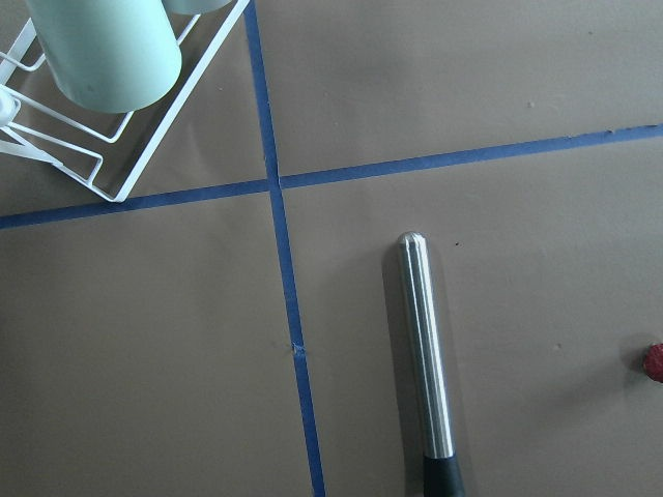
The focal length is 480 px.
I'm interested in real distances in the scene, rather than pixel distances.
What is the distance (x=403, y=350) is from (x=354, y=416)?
6.6 centimetres

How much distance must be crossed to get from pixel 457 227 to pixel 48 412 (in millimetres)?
360

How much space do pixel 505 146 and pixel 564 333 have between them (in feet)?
0.51

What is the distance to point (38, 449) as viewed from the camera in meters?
0.39

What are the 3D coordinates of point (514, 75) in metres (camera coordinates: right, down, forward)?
(0.141, -0.136, 0.372)

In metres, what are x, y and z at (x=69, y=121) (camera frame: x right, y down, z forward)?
(-0.169, -0.084, 0.311)

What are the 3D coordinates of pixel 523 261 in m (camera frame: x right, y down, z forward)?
(0.151, 0.008, 0.379)

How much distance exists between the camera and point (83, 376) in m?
0.39

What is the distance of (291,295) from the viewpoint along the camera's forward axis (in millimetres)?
382

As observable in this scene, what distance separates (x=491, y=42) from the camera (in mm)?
371

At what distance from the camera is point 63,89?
279 mm

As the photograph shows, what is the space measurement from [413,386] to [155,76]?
28.8 cm

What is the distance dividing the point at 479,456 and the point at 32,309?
0.38m

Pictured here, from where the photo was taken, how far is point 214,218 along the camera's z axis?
0.38m

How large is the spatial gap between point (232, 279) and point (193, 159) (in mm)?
98

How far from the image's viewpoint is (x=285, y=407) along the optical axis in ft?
1.27

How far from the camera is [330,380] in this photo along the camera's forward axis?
1.262 feet

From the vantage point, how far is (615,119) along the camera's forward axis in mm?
373
